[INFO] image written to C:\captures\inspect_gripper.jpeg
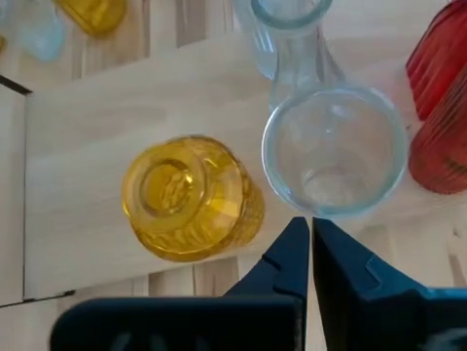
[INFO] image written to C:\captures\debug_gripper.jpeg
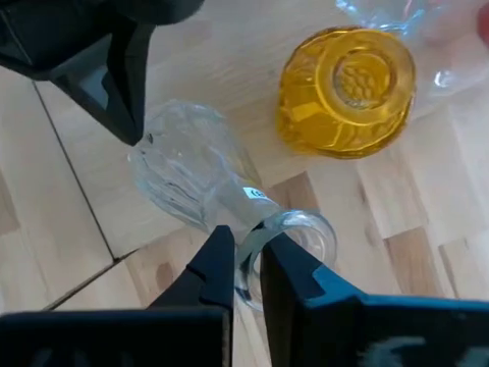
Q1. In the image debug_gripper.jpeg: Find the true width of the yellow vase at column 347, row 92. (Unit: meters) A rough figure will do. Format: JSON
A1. {"value_m": 0.07}

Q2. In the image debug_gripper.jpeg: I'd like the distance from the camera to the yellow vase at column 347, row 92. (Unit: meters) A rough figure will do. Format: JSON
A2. {"value_m": 0.16}

